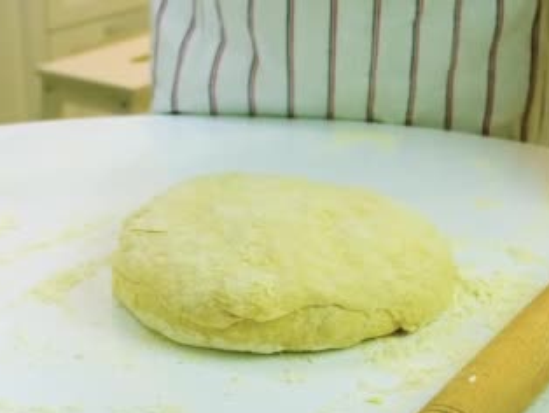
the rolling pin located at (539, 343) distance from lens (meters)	0.99
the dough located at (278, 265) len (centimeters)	27
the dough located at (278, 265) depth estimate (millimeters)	1082
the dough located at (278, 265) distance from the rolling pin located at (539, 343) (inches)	8
